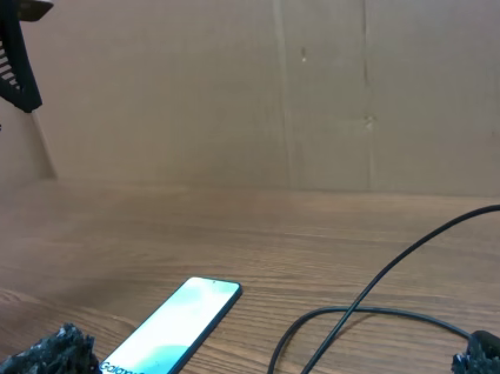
How far does the slim smartphone at <141, 366> lie from the point of view of this shot in cm? A rough figure will do. Number only. 34
If the end effector should aim straight at the slim smartphone at <141, 366>, what in-plane move is needed in cm? A rough figure will do. left 13, down 20
